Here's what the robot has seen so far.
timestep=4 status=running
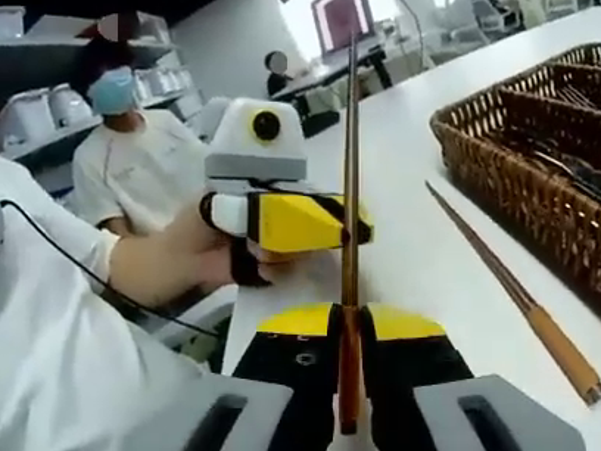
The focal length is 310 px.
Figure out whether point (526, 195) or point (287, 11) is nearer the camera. point (526, 195)
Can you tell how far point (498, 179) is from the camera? 16.2 cm
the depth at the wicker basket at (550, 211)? 11.9 cm
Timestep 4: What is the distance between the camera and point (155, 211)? 77.8 cm
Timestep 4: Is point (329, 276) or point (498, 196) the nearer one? point (498, 196)
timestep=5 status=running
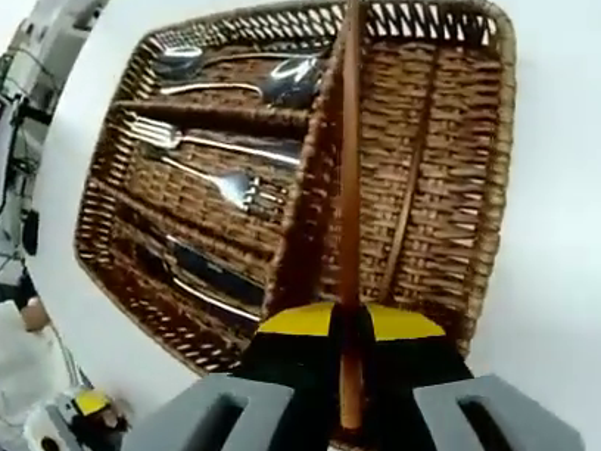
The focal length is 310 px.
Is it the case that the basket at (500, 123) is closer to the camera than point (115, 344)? yes
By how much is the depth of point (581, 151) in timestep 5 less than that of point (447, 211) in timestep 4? 9.9 cm
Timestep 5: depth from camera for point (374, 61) 17.5 cm
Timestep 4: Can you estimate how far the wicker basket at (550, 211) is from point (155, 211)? 83.7 cm
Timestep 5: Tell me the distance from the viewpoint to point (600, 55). 11.0 cm
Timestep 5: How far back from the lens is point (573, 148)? 12.5 cm
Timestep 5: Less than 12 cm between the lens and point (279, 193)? no
